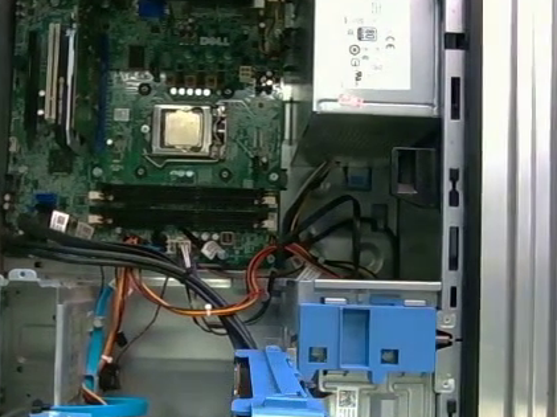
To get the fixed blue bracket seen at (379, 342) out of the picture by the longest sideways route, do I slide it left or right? Left.
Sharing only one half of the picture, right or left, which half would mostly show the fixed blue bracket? Right.
